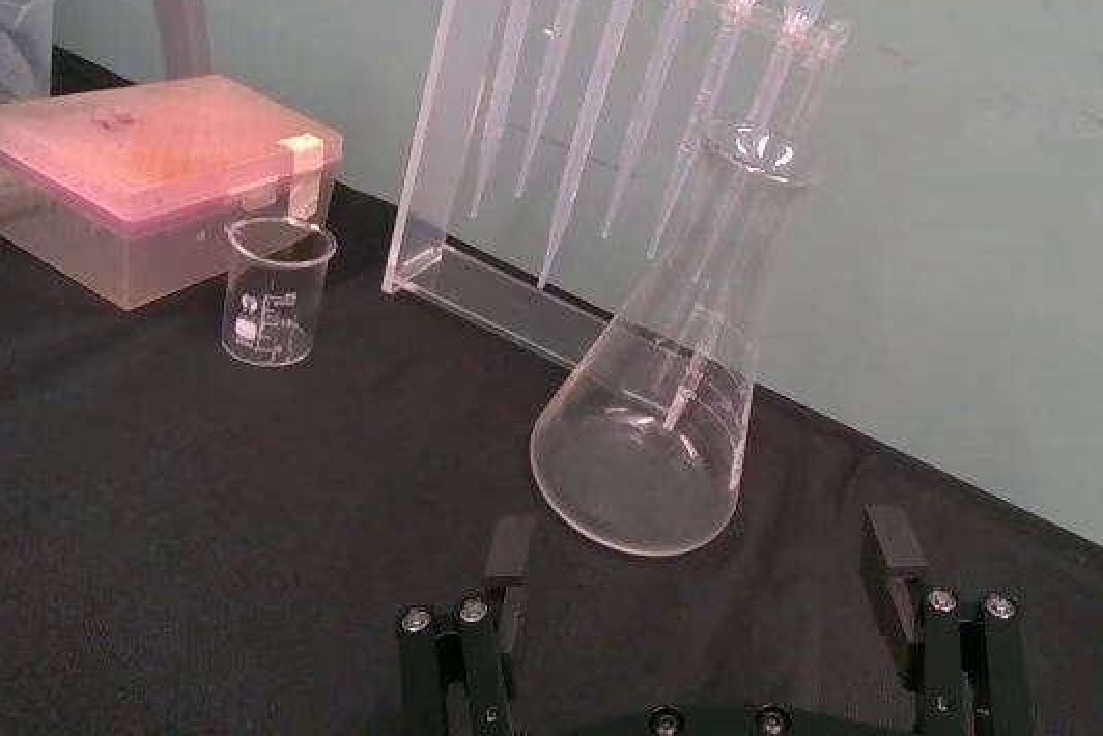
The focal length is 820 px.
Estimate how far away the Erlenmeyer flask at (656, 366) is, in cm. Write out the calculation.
Actual span ≈ 15.4 cm
Edges: (617, 547), (710, 126)
Apparent span = √((710 - 617)² + (547 - 126)²) = 431 px
Distance = focal length · actual span / apparent span = 820 · 15.4 / 431 = 29.3 cm
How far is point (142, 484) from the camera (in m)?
0.258
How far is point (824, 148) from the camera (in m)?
0.628
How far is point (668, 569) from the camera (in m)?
0.297
